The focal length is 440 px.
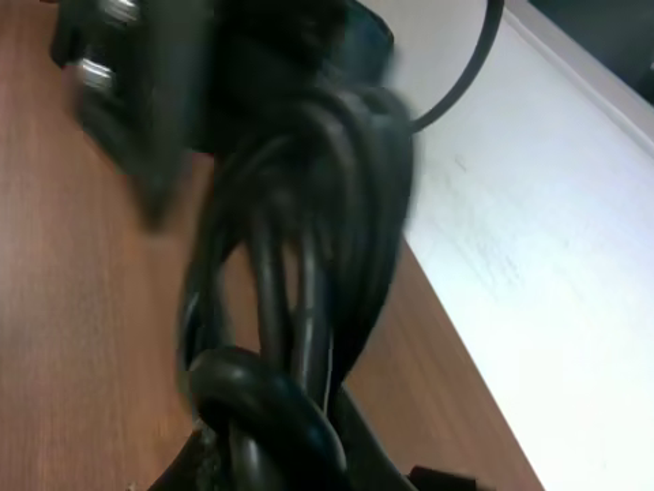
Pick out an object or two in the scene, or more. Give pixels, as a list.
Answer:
- cables (301, 233)

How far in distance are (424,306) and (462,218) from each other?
15.5 centimetres

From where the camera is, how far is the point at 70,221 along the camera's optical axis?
20.91 inches

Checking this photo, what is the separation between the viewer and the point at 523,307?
64.5 cm

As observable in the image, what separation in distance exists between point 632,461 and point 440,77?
61.6cm

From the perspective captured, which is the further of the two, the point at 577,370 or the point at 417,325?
the point at 417,325

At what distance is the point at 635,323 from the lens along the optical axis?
0.533 m

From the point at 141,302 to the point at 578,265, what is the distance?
0.548m

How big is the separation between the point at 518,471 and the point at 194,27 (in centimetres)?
68.5

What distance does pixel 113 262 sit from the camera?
52.5cm

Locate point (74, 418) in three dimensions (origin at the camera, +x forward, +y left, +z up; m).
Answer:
(0.403, 0.240, -0.164)

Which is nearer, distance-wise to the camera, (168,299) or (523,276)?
(168,299)

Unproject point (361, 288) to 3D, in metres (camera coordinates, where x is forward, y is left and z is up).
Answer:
(0.079, -0.006, -0.008)

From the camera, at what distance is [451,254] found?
2.458 ft

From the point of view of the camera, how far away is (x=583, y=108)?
58.2 cm

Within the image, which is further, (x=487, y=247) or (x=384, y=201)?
(x=487, y=247)

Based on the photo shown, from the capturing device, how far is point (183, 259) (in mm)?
574

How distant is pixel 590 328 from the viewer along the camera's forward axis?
0.573 meters
